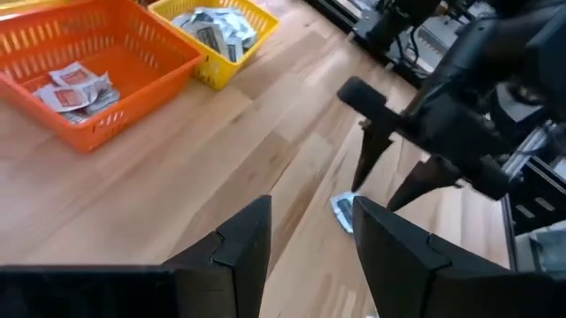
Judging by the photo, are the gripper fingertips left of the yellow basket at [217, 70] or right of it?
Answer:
Right
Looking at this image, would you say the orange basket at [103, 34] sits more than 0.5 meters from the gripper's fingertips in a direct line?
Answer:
No
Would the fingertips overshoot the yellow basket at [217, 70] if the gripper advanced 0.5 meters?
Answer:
Yes
